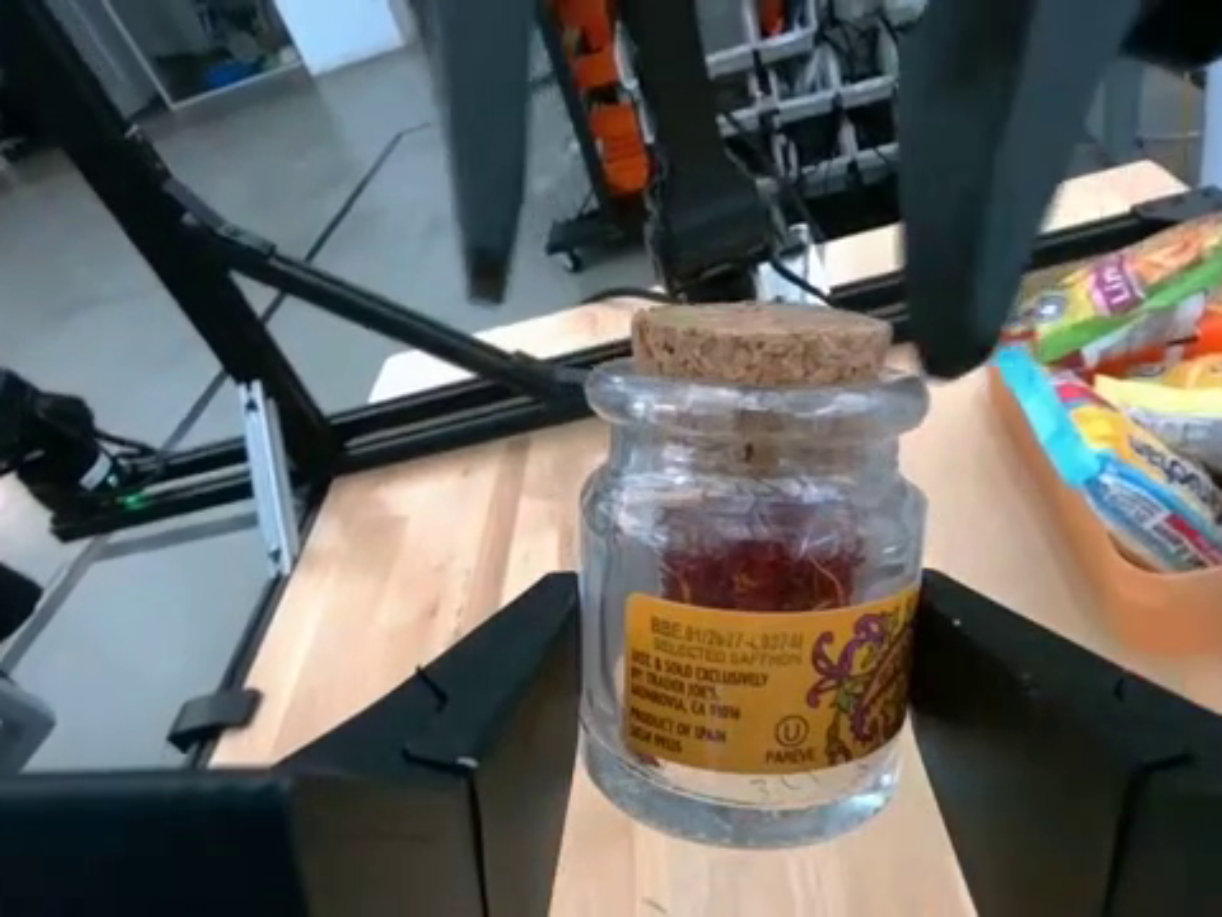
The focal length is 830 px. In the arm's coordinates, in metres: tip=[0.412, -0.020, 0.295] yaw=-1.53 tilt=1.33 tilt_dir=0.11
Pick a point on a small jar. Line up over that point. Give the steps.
Small jar: pixel (752, 510)
Where the gripper would land: (736, 606)
Gap right in the picture ≈ 0.007 m
Gap up in the picture ≈ -0.012 m, ignoring height (the point only appears above the landing spot because of the viewpoint)
Picture right, in the arm's axes = (cos(yaw), sin(yaw)) = (cos(-1.53), sin(-1.53)) = (0.041, -0.999)
Picture up, in the arm's axes = (-sin(yaw), cos(yaw)) = (0.999, 0.041)
Move = gap right · picture right + gap up · picture up = 0.007 · (0.041, -0.999) + (-0.012) · (0.999, 0.041) = (-0.012, -0.007) m
Target = tip + move = (0.412, -0.020) + (-0.012, -0.007) = (0.400, -0.027) m
Length of the move = √((-0.012)² + (-0.007)²) = 0.014 m
Lined up before moving (within 0.02 m)? 0.014 < 0.02, so yes
